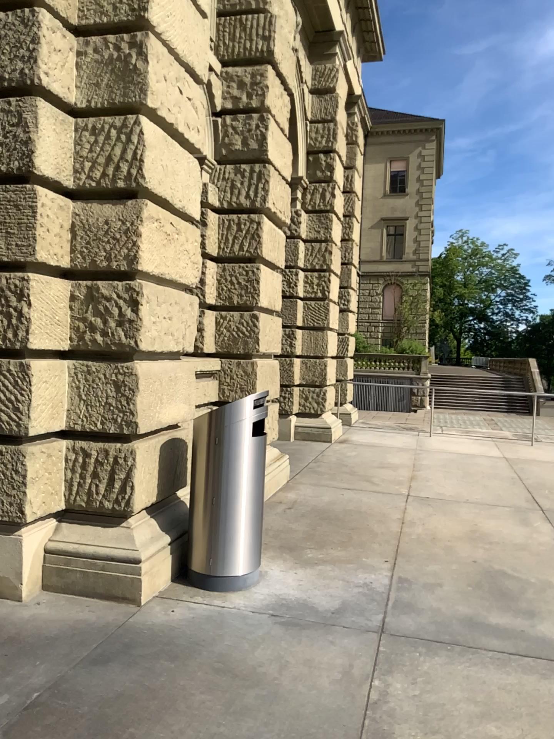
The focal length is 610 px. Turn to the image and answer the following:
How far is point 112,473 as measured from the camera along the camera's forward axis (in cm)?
385

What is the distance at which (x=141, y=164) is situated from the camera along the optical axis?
152 inches

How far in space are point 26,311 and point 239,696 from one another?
92.8 inches

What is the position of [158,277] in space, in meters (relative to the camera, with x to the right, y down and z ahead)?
(-0.76, -0.55, 3.97)

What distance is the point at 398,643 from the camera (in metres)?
3.15

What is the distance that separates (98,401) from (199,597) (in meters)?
1.37

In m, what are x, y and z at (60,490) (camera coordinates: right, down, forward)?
(-1.36, 0.81, 3.83)

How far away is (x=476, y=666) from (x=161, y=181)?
3322mm

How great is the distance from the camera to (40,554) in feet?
12.2

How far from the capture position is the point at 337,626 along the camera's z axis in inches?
130

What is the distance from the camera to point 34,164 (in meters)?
3.67

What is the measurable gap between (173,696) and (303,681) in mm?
598

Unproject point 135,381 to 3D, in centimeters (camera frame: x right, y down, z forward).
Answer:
(-90, 13, 390)

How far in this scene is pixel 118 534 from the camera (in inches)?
149

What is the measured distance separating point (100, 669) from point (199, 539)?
1158mm

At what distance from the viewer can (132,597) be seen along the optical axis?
365cm

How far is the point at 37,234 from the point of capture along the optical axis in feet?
11.8
